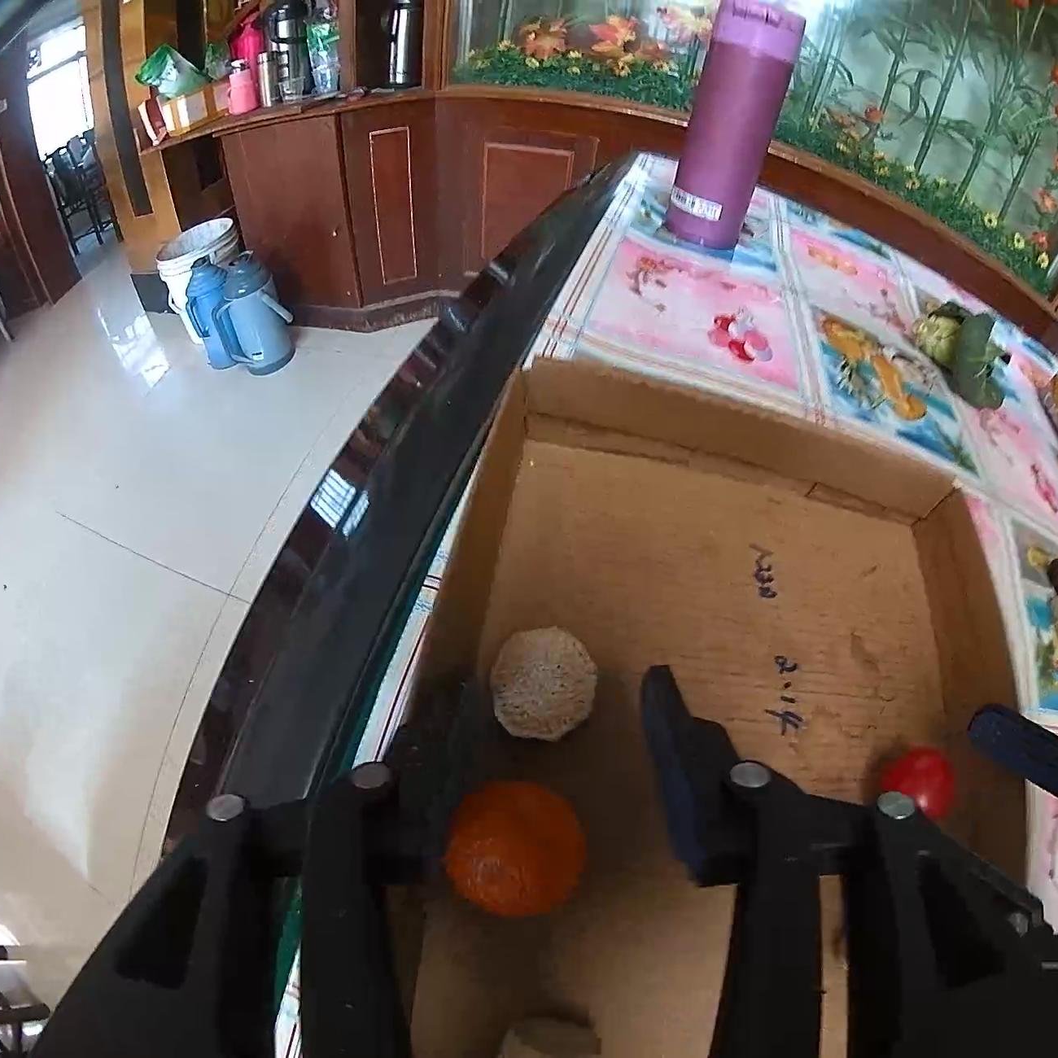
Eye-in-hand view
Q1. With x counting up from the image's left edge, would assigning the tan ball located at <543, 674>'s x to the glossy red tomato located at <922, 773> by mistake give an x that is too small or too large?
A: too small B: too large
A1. A: too small

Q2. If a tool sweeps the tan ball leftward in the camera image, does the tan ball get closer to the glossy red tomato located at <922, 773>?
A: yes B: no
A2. B: no

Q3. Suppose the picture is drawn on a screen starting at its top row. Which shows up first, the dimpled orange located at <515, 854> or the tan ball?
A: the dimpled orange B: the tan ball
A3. B: the tan ball

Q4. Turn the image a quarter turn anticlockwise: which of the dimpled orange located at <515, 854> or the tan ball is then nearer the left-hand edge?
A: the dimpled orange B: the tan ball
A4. B: the tan ball

